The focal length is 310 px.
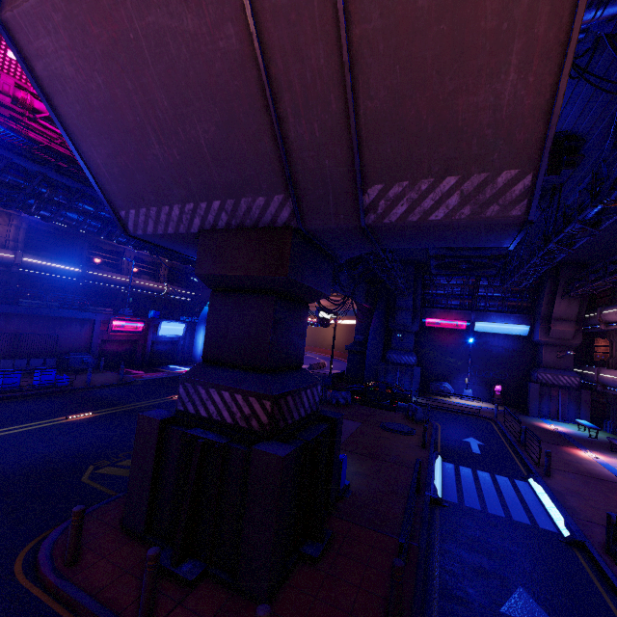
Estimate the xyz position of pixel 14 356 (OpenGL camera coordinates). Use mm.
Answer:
(-20592, -3348, -21641)

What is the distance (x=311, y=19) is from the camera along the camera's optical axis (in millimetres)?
4586

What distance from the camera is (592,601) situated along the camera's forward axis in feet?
22.7

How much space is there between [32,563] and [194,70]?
33.5 ft

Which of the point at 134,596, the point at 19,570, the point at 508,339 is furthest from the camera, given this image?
the point at 508,339

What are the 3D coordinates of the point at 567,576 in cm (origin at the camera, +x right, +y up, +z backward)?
(638, -662, -760)

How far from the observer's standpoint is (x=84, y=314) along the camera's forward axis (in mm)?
25359

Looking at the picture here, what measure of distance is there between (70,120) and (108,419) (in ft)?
43.0

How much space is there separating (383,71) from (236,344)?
20.2 feet

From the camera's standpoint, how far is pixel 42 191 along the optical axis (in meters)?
17.7

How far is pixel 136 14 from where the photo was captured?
539cm

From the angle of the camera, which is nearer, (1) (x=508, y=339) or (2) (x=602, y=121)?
(2) (x=602, y=121)

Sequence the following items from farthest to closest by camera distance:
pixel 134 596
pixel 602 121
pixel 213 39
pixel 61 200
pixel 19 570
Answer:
pixel 61 200
pixel 602 121
pixel 19 570
pixel 134 596
pixel 213 39

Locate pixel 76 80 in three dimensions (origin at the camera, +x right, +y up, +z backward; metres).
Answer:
(-4.97, 4.88, -6.61)

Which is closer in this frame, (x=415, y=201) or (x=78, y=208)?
(x=415, y=201)

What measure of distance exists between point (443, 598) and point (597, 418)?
27.9 m

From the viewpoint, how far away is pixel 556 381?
26.0 metres

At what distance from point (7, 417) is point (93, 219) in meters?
13.3

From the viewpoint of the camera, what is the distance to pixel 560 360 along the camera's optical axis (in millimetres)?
26203

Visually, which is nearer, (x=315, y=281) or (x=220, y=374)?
(x=220, y=374)

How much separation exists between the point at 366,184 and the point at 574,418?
98.6ft

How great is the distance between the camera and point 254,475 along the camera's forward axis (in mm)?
6090

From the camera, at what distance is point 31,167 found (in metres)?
16.3
